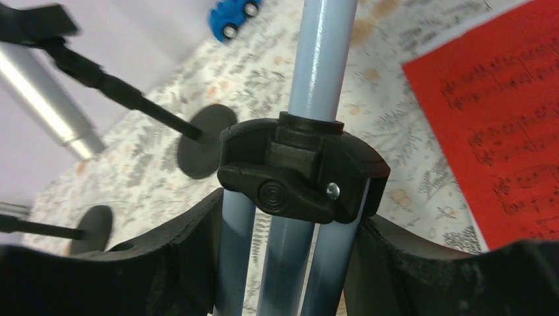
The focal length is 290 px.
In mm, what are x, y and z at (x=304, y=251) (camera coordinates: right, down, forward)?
(8, 34, 106)

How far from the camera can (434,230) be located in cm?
20.5

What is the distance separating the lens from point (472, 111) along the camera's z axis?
0.703ft

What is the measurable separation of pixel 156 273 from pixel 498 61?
26.9 cm

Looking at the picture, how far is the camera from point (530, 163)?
18.5cm

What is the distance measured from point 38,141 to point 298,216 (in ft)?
2.423

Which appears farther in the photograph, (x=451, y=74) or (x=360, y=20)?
(x=360, y=20)

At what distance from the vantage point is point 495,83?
213 mm

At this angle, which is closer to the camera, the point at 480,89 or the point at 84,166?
the point at 480,89

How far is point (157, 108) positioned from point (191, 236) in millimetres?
284

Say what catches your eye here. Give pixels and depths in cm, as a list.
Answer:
- black collar (299, 168): 9.2 cm

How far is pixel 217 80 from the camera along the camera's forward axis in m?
0.451

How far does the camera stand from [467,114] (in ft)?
0.708

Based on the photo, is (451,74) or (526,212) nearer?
(526,212)

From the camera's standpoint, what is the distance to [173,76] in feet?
1.794

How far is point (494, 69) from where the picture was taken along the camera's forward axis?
21.7 cm

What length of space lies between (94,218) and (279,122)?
0.510m

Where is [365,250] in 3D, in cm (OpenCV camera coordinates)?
(2.6, 2.8, 8.9)
